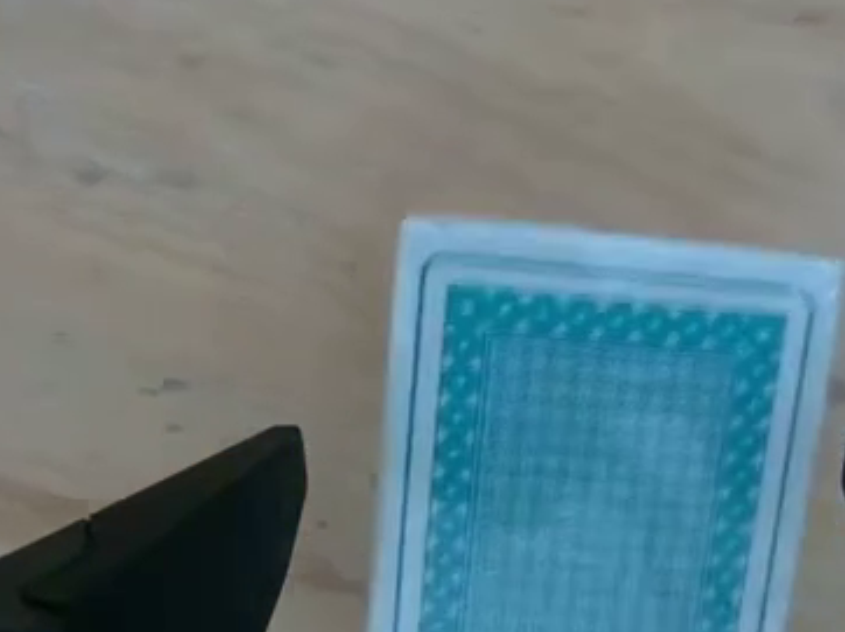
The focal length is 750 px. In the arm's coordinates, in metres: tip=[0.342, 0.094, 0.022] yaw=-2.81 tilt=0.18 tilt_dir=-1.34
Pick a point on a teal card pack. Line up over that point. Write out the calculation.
Teal card pack: at (610, 360)
Going straight down, the gripper lands at: (568, 429)
Offset right in the picture ≈ 0.007 m
Offset up in the picture ≈ 0.011 m
Picture right, in the arm's axes = (cos(yaw), sin(yaw)) = (cos(-2.81), sin(-2.81)) = (-0.946, -0.326)
Picture up, in the arm's axes = (-sin(yaw), cos(yaw)) = (0.326, -0.946)
Move = offset right × picture right + offset up × picture up = 0.007 × (-0.946, -0.326) + 0.011 × (0.326, -0.946) = (-0.003, -0.013) m
New position = tip + move = (0.342, 0.094) + (-0.003, -0.013) = (0.339, 0.081) m
Length of the move = √((-0.003)² + (-0.013)²) = 0.013 m
Lined up before moving (within 0.02 m)? 0.013 < 0.02, so yes
